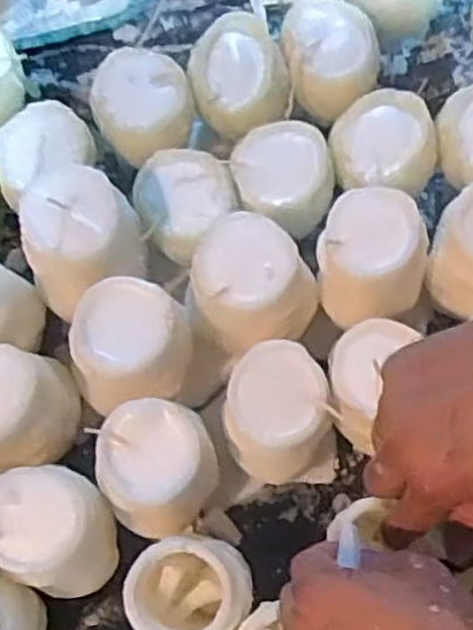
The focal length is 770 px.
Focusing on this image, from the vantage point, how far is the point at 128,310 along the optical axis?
0.460m

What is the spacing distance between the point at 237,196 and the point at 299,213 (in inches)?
1.68

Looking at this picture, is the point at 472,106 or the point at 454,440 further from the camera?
the point at 472,106

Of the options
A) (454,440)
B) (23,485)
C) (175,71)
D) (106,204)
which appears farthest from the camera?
(175,71)

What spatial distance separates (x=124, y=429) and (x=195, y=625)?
12.1 centimetres

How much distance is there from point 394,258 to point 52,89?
325 millimetres

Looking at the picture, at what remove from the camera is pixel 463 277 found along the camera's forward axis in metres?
0.472

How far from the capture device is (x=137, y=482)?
0.427m

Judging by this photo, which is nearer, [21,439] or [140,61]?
[21,439]

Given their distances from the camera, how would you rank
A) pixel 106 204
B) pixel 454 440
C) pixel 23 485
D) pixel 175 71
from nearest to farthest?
pixel 454 440 → pixel 23 485 → pixel 106 204 → pixel 175 71

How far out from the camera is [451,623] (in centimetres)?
30.0

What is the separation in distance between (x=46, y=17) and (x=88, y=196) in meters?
0.230

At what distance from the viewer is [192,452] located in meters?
0.434

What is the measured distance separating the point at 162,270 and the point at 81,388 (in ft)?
0.366

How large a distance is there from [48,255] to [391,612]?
0.940 ft

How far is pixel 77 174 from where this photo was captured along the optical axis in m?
0.487

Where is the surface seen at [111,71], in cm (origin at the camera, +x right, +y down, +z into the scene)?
(-8.4, -16.3, 55.3)

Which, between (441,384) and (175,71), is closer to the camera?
(441,384)

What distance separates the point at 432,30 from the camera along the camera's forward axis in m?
0.608

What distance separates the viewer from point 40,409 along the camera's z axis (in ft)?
1.502

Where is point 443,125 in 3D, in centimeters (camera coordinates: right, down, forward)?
(13.9, -12.5, 52.5)

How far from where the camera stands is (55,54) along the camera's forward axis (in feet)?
2.059

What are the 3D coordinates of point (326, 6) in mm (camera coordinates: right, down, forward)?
(63, -210, 556)
